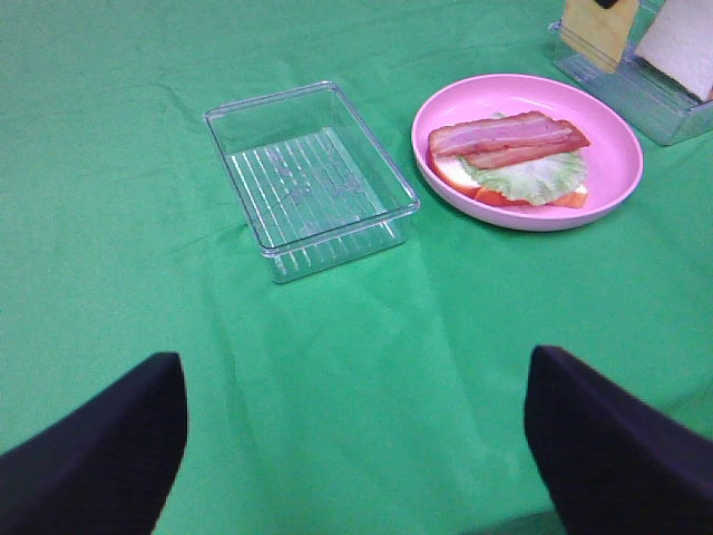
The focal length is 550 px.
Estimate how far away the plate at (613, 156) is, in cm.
48.4
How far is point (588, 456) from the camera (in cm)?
9.4
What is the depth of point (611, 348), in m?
0.408
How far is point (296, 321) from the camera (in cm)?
42.1
